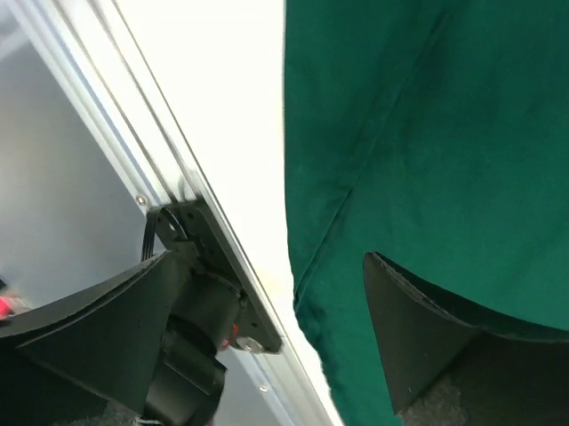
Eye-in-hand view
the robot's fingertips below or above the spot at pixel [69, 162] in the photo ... below
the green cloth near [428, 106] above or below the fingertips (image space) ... above
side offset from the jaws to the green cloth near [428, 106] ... right 8.2 cm
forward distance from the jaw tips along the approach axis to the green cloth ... 8.5 cm
